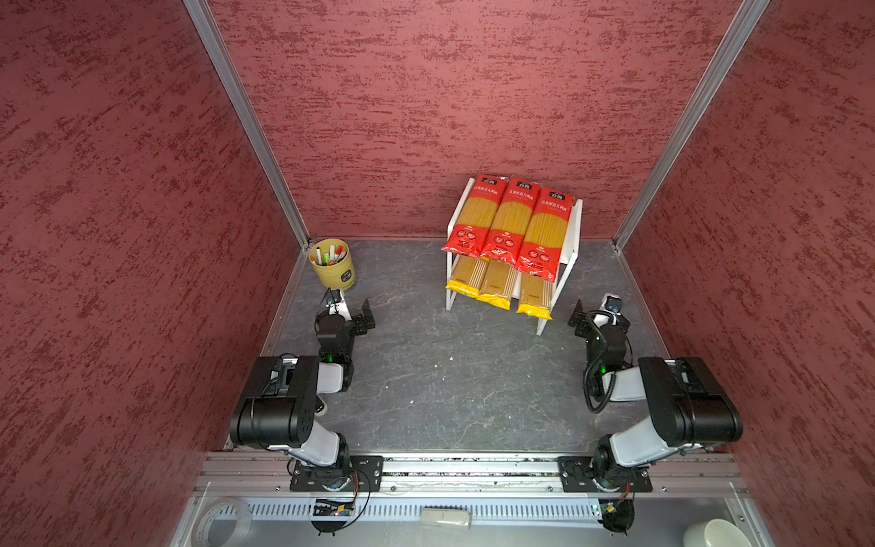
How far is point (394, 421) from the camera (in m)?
0.826
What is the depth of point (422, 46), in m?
0.774
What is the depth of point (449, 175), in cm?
104.5
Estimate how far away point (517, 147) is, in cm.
97.1
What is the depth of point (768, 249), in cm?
69.5
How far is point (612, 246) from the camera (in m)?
1.252
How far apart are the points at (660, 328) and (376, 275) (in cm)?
94.8
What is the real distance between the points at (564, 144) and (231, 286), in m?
0.992
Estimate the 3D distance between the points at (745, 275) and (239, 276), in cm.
124.6
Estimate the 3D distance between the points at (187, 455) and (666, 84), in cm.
143.4
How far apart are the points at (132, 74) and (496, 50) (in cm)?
71.8
